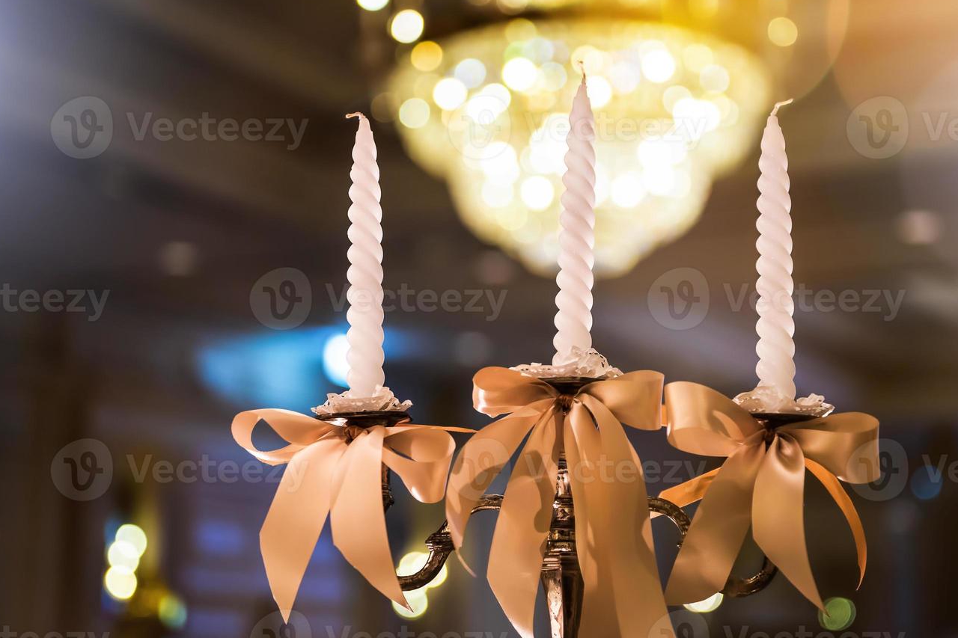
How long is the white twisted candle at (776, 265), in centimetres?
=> I'd guess 20.0 cm.
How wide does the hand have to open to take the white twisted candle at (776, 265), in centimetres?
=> That'd be about 2.6 cm.
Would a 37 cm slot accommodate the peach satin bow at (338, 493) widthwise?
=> yes
